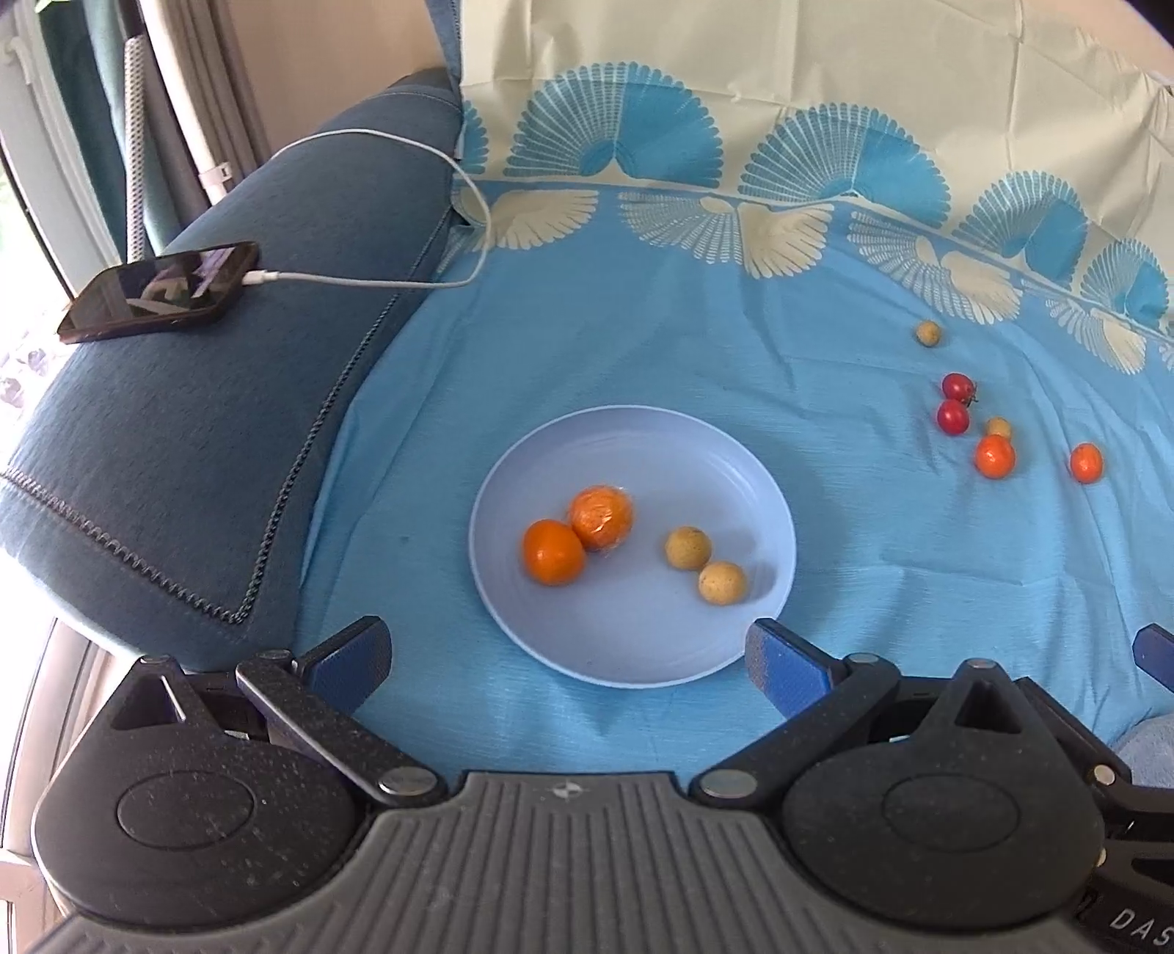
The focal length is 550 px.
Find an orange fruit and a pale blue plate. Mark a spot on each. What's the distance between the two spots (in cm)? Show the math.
Orange fruit: at (601, 511), depth ≈ 31.8 cm
Pale blue plate: at (633, 624), depth ≈ 30.8 cm
Offset in the image plane ≈ 6.7 cm
Depth offset = 31.8 − 30.8 = 1.0 cm
Distance = √(offset in the image plane² + depth offset²) = √(6.7² + 1.0²) = 6.8 cm
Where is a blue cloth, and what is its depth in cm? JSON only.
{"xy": [927, 564], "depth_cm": 31.7}
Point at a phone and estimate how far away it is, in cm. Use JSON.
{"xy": [185, 289], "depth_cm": 26.1}
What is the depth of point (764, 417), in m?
0.40
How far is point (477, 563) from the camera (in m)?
0.31
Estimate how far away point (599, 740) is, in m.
0.27
